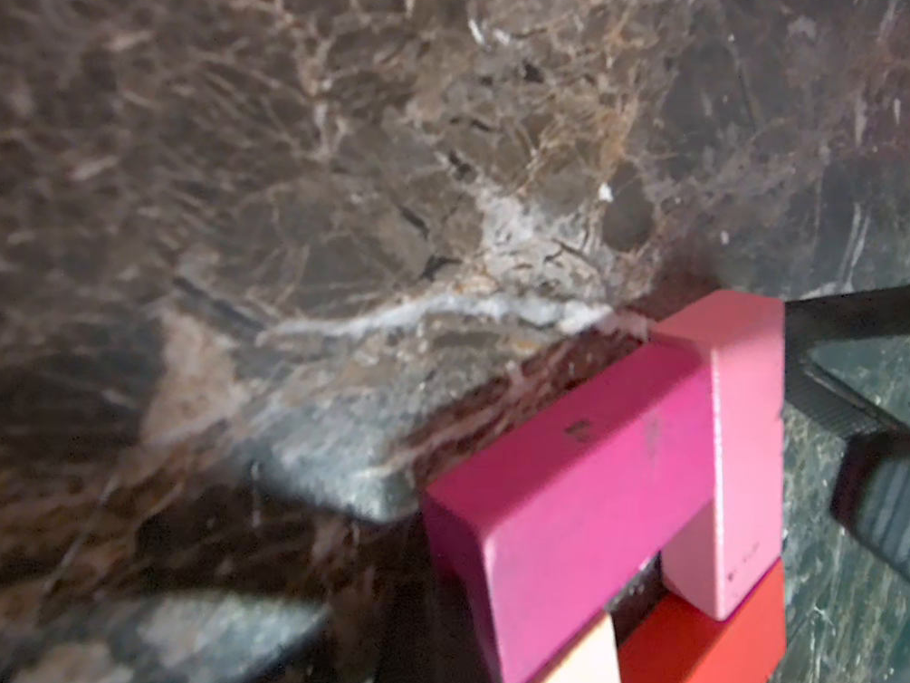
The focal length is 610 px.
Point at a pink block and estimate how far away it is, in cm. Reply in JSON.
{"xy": [550, 515], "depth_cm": 9.3}
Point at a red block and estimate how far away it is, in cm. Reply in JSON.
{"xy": [694, 666], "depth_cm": 12.8}
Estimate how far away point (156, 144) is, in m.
0.068
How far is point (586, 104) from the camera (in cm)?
11.0
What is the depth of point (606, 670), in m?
0.108
